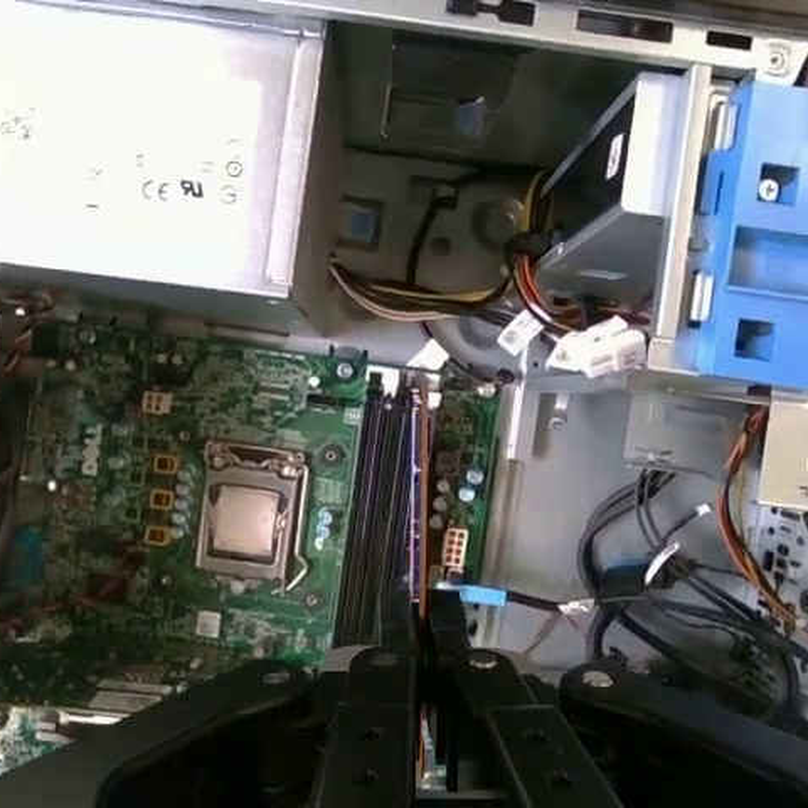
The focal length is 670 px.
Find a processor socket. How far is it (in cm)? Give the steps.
Pixel: (255, 483)
Opposite edges: (246, 577), (258, 446)
Apparent span = √((258 - 246)² + (577 - 446)²) = 132 px
True span ≈ 6.6 cm
Distance from the camera = focal length × true span / apparent span = 670 × 6.6 / 132 = 33.5 cm
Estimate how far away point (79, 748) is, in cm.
8.5
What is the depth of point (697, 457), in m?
0.296
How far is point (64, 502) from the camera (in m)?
0.338
